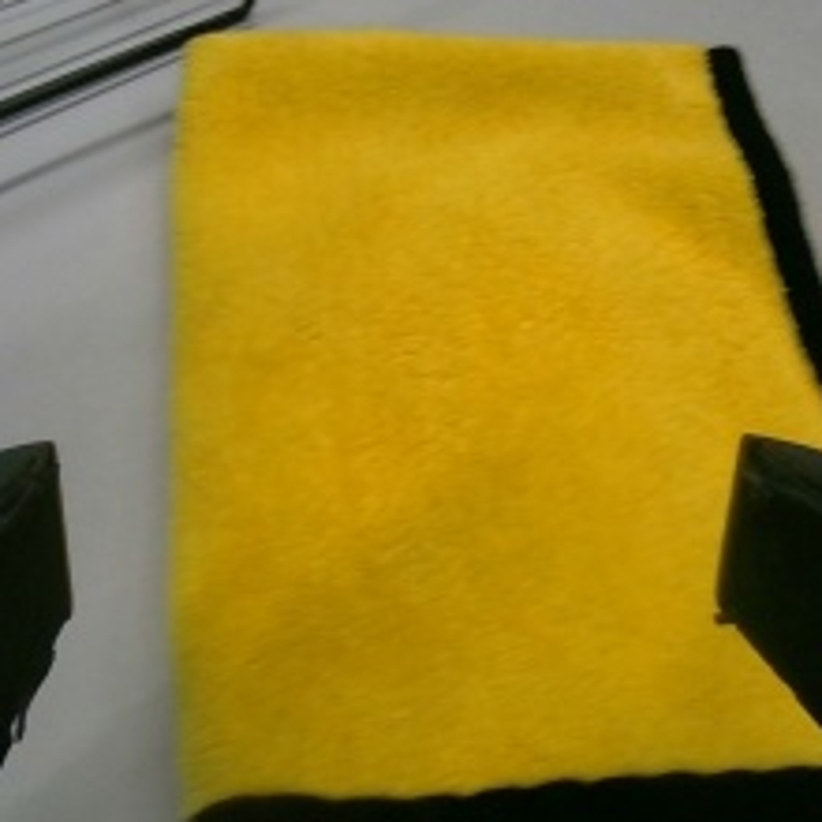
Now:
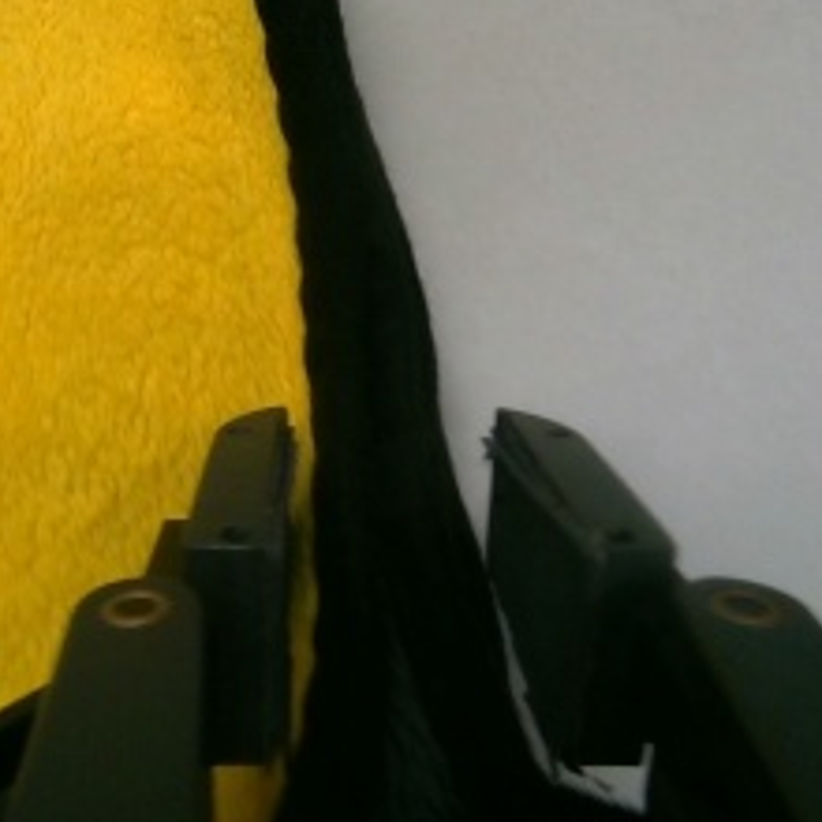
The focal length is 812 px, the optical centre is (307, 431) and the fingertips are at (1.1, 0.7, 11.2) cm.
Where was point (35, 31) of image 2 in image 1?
[574, 188]
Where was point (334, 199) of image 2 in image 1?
[819, 327]
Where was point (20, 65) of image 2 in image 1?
[571, 209]
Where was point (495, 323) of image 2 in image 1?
out of view
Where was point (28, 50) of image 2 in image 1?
[573, 200]
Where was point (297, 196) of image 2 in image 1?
[797, 319]
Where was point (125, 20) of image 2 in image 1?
[636, 188]
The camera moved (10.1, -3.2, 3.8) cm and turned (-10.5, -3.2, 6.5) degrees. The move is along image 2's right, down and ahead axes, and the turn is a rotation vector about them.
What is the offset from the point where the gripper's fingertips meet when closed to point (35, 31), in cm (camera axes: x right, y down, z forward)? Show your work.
Match in image 1: (574, 188)
Lens distortion: small
With the camera's turn undone = (574, 188) rotated by (10.5, 3.2, -6.5) degrees = (608, -28)
Shift in x = 608 - 35 = 573 px
Pixels from centre = 608 - 307 = 301 px
Depth = (focal length * move right - pixels from centre * move ahead) / shift = (812 * 10.1 - 301 * 3.8) / 573 = (8201.2 - 1143.8) / 573 = 7057.4 / 573 = 12.3 cm
Right of the camera = (x - centre x) * depth / focal length = (35 - 307) * 12.3 / 812 = -4.1 cm
Down from the camera = (y - centre y) * depth / focal length = (31 - 431) * 12.3 / 812 = -6.1 cm
Offset = (right, down, depth) - fingertips = (-4.1, -6.1, 12.3) - (1.1, 0.7, 11.2) = (-5.2, -6.8, 1.1) cm
Is that point where the fingertips would close? no
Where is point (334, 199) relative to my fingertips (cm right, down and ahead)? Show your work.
Match in image 1: (819, 327)
Lens distortion: small
With the camera's turn undone = (819, 327) rotated by (10.5, 3.2, -6.5) degrees = (887, 97)
Shift in x = 887 - 334 = 553 px
Pixels from centre = 887 - 307 = 580 px
Depth = (focal length * move right - pixels from centre * move ahead) / shift = (812 * 10.1 - 580 * 3.8) / 553 = (8201.2 - 2204) / 553 = 5997.2 / 553 = 10.8 cm
Right of the camera = (x - centre x) * depth / focal length = (334 - 307) * 10.8 / 812 = 0.4 cm
Down from the camera = (y - centre y) * depth / focal length = (199 - 431) * 10.8 / 812 = -3.1 cm
Offset = (right, down, depth) - fingertips = (0.4, -3.1, 10.8) - (1.1, 0.7, 11.2) = (-0.7, -3.8, -0.4) cm
Is that point where the fingertips would close? no
